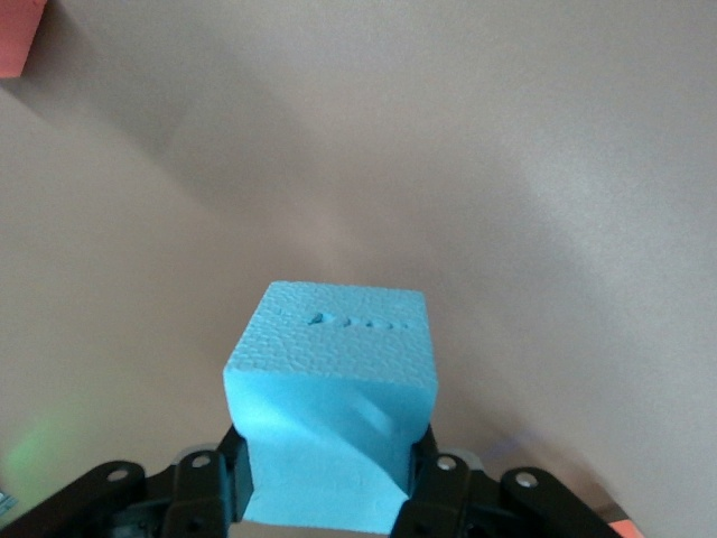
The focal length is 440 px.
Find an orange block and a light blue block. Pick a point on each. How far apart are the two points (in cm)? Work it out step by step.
Orange block: at (24, 25), depth ≈ 23.9 cm
Light blue block: at (332, 386), depth ≈ 12.0 cm
Gap in the image plane ≈ 24.5 cm
Depth gap = 23.9 - 12.0 = 11.9 cm
Straight-line distance = √(gap in the image plane² + depth gap²) = √(24.5² + 11.9²) = 27.2 cm
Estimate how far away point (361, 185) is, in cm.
28.1
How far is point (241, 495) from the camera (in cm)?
12.7
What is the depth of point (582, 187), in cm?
27.3
